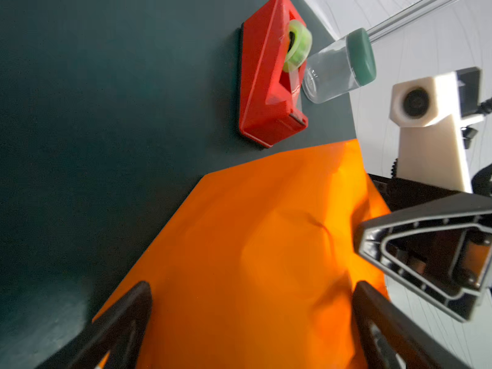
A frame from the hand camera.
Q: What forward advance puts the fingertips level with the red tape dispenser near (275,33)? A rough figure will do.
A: 8 in.
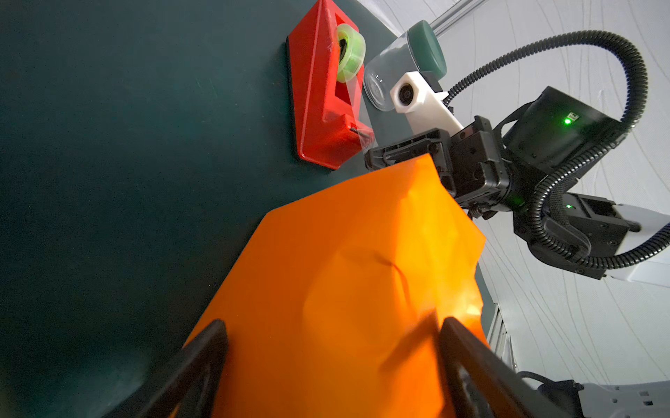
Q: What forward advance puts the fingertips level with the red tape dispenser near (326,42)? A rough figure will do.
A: 8 in.
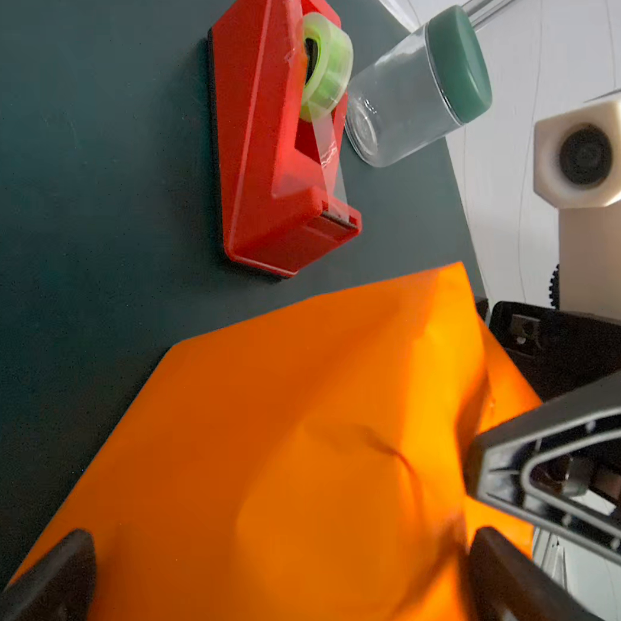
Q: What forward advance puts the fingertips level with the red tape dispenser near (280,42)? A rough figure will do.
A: 8 in.
